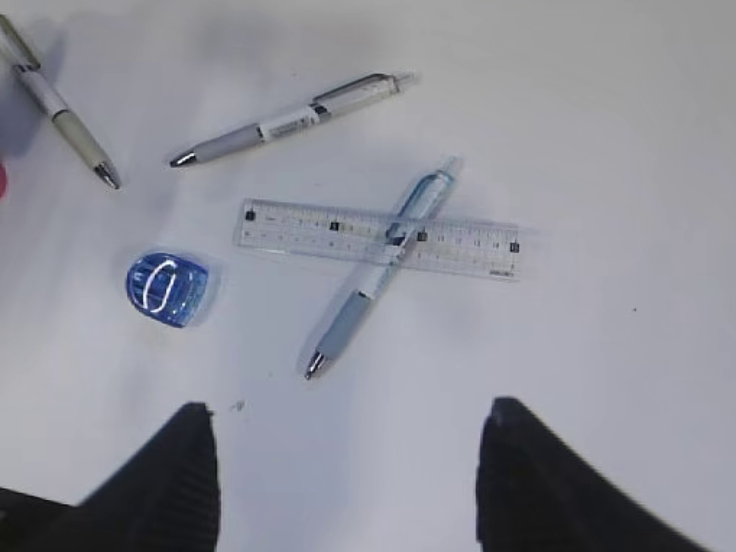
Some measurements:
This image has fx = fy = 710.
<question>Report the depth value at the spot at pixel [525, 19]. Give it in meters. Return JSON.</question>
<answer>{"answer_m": 0.418}</answer>
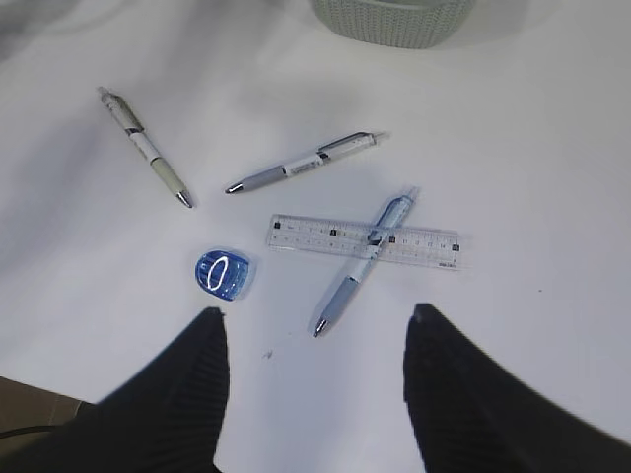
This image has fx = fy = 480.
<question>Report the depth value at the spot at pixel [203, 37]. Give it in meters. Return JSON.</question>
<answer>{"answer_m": 0.464}</answer>
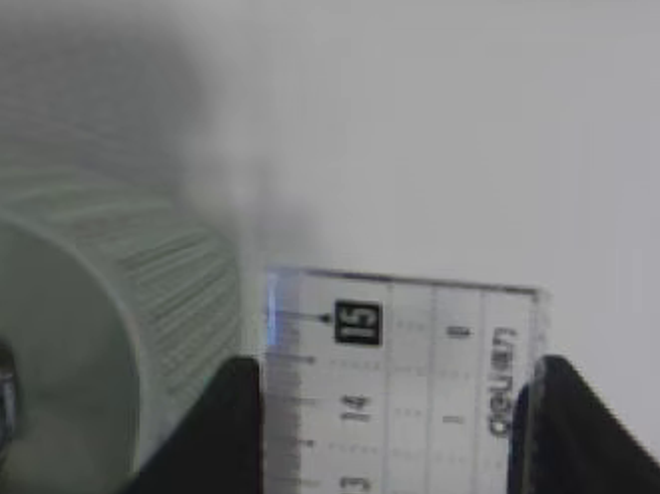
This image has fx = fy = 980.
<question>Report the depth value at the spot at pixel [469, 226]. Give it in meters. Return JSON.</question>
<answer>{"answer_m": 0.271}</answer>
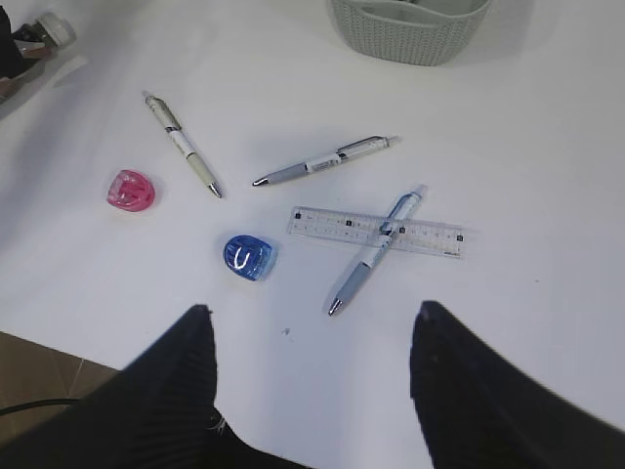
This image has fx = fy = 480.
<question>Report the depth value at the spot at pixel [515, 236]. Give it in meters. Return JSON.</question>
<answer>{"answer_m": 0.432}</answer>
